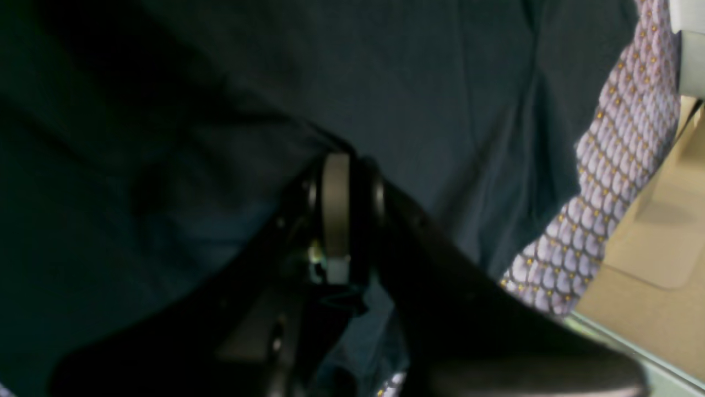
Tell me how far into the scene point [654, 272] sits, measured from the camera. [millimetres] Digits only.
420
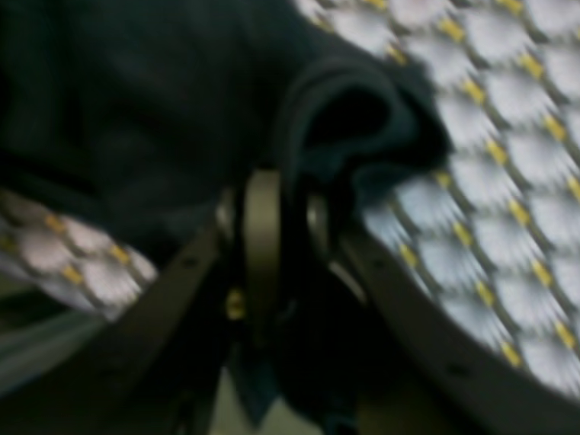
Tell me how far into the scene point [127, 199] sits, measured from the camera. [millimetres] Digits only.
186
